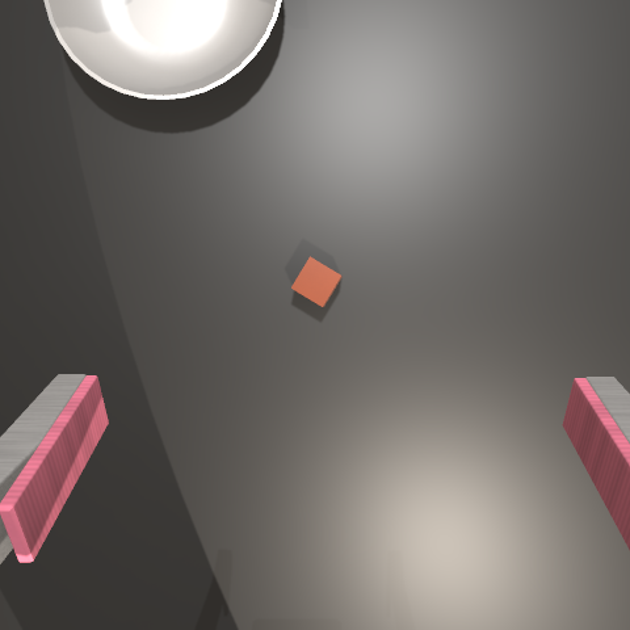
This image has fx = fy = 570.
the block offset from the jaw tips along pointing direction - 10.3 inches
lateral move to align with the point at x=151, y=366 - left: 5.4 inches
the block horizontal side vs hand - left
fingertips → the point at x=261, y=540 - 13.6 inches
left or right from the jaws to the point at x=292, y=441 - left
